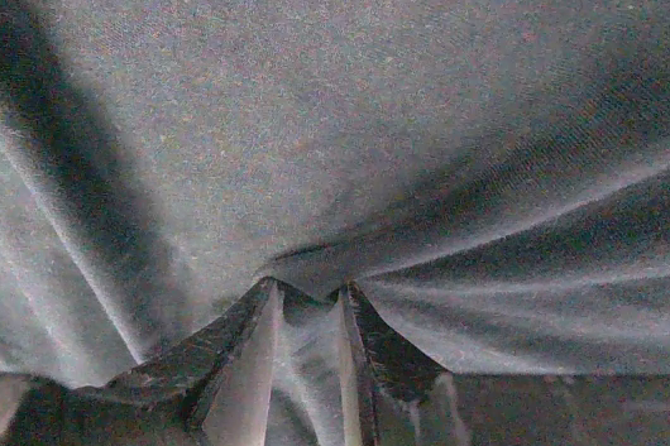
fingertips → the black cloth @ (458, 121) ... 7.1 centimetres.
